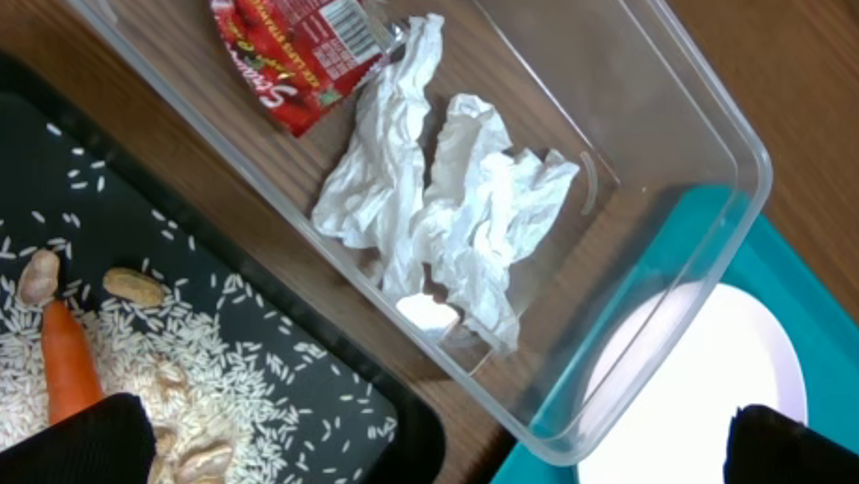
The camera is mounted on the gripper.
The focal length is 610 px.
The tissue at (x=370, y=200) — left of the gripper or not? Yes
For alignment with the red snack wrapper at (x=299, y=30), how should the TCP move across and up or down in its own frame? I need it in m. Left by 0.065 metres, up by 0.025 metres
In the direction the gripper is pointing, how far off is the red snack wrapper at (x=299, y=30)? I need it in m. 0.218 metres
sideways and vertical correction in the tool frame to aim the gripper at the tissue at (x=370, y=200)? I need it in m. Left by 0.034 metres, down by 0.053 metres
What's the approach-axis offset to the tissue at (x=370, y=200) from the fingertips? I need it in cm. 19.8 centimetres
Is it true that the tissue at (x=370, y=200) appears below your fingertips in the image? No
